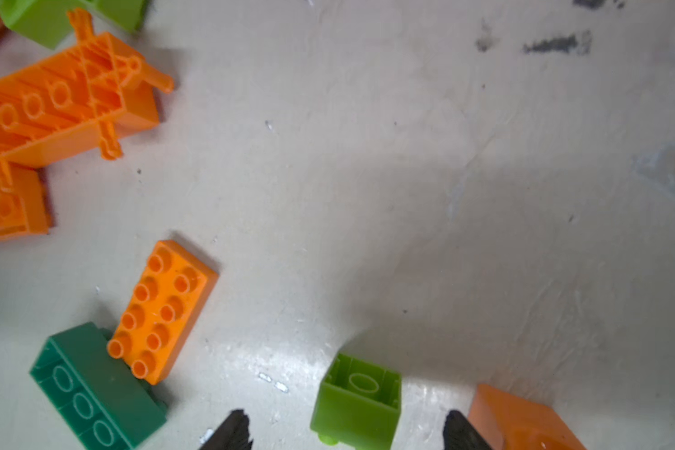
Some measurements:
**Question:** Suppose the image is cut down the middle and the two halves trade places. Would the orange lego located at (175, 286) then sit in the left-hand half?
**Answer:** no

**Question:** If the small square lime green lego located at (358, 405) should be pushed away from the orange lego located at (175, 286), do the fingers go on its right or left side in the camera image?
**Answer:** left

